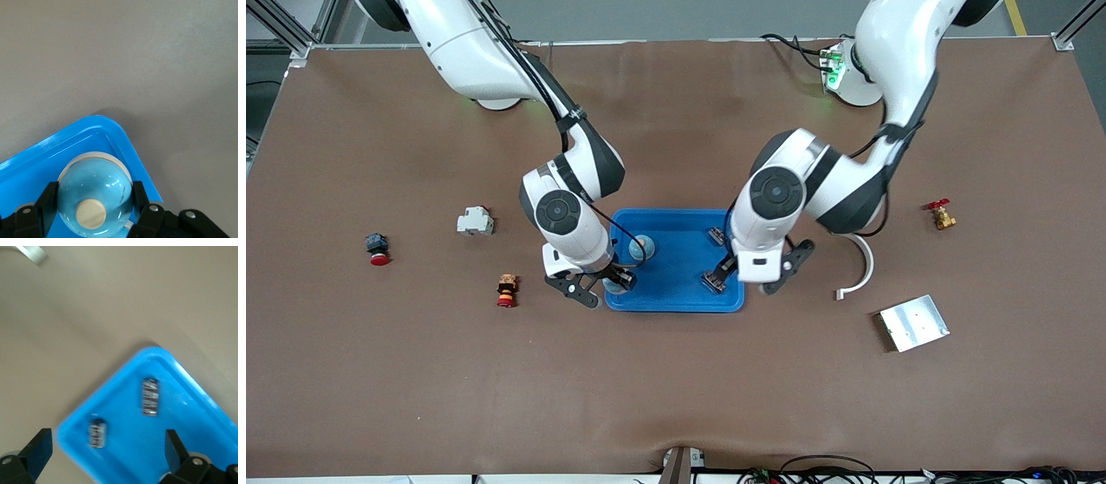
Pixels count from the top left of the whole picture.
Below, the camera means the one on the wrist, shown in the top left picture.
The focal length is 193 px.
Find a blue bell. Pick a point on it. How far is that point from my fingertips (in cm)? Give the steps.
Where the fingertips would meet: at (95, 189), depth ≈ 16.4 cm
Blue bell: at (91, 198), depth ≈ 12.6 cm
Ahead = object depth − fingertip depth = 12.6 − 16.4 = -3.8 cm
Right of the fingertips ≈ 0.0 cm
Down from the fingertips ≈ -0.8 cm
Straight-line distance = √(ahead² + right² + down²) = √((-3.8)² + 0.0² + (-0.8)²) = 3.9 cm
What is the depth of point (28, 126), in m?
0.249
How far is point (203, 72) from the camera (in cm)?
22.2
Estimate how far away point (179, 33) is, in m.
0.218
